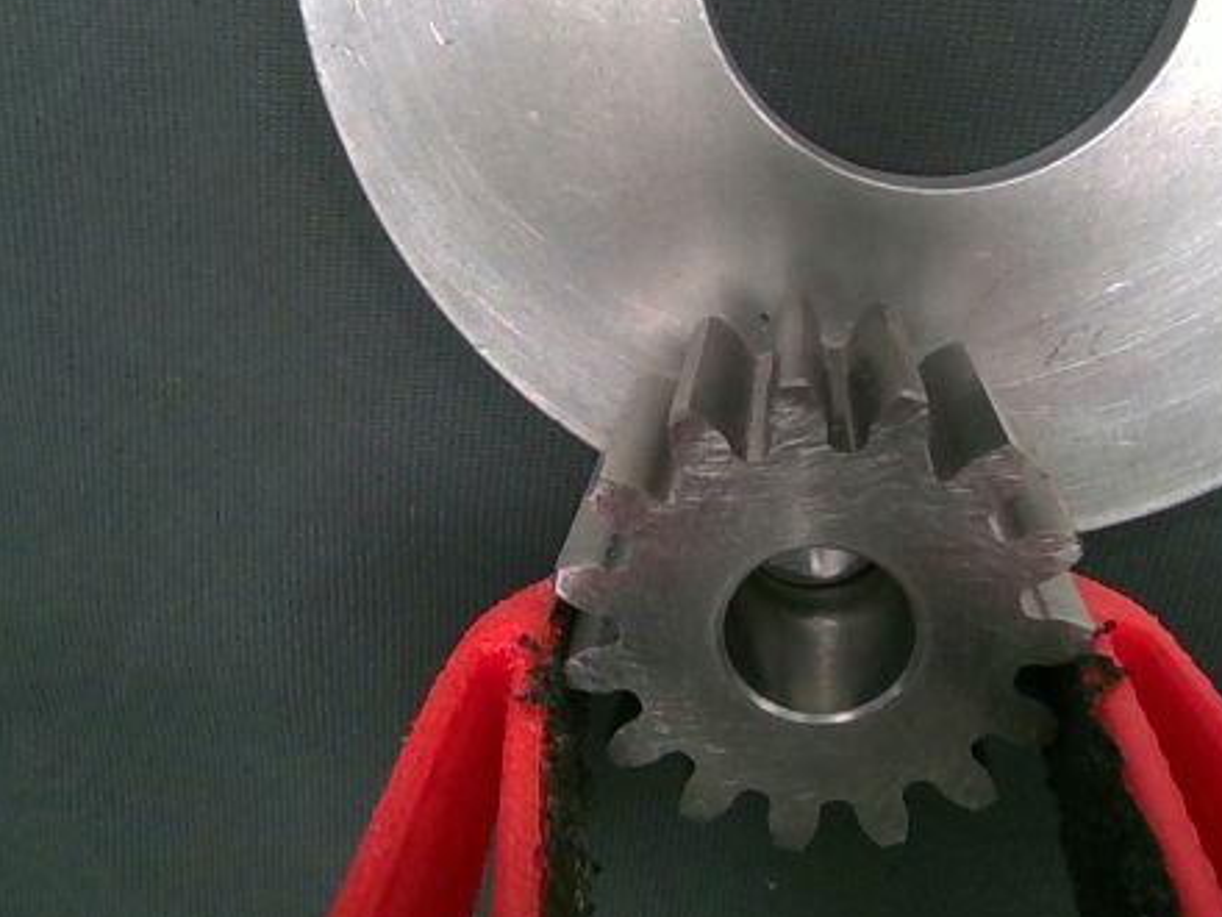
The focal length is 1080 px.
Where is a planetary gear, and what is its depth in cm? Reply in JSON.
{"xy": [737, 515], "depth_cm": 7.9}
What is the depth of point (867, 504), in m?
0.078
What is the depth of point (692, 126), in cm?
11.6
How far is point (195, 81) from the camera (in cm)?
12.5
